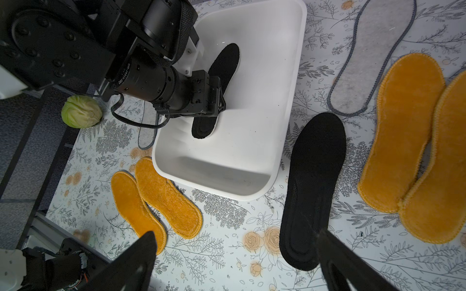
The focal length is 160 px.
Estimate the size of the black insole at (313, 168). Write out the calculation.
Real size ≈ 23.7 cm
Opposite edges: (290, 264), (328, 113)
Size in pixels = √((328 - 290)² + (264 - 113)²) = 156 px
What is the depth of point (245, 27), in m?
0.37
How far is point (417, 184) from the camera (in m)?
0.21
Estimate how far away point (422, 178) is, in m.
0.21
